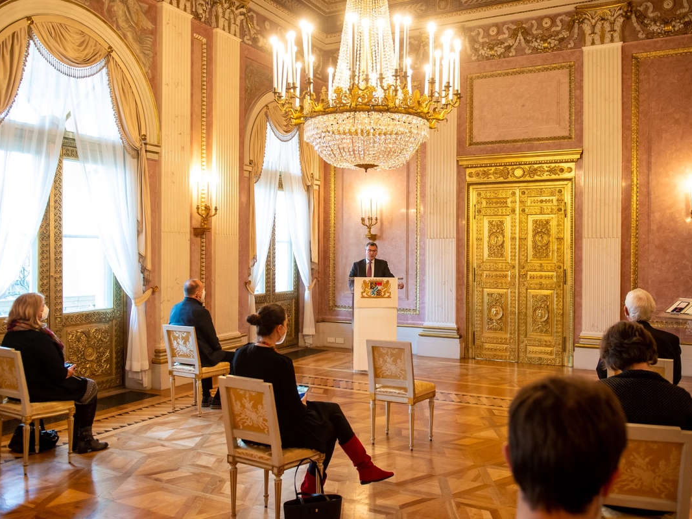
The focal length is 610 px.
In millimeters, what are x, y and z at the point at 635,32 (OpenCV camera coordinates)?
(3677, -2881, 7744)

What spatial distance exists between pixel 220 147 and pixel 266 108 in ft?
4.11

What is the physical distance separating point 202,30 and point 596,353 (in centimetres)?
629

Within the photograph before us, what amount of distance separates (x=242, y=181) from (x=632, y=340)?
599 centimetres

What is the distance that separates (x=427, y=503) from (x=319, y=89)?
7.27 m

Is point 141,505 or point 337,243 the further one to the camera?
point 337,243

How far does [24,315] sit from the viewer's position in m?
4.16

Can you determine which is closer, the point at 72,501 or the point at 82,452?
the point at 72,501

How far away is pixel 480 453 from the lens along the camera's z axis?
4.48 metres

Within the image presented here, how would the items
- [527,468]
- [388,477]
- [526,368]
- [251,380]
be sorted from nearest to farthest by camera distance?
[527,468]
[251,380]
[388,477]
[526,368]

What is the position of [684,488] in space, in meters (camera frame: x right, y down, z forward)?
(1.24, 0.84, 2.22)

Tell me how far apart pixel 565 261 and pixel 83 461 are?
631 cm

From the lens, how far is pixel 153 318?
6.47 meters

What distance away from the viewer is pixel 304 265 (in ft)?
30.4

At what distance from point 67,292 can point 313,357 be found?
3710mm

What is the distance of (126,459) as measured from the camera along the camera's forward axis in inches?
169

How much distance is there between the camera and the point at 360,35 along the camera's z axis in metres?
5.14

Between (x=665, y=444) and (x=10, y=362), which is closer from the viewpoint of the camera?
(x=665, y=444)

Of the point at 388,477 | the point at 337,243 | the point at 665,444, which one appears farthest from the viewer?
the point at 337,243

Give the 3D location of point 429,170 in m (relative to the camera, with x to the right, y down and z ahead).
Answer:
(1.21, -1.29, 8.92)

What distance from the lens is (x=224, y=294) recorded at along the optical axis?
24.4ft

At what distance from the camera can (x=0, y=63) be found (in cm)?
493

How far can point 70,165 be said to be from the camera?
5.92 m
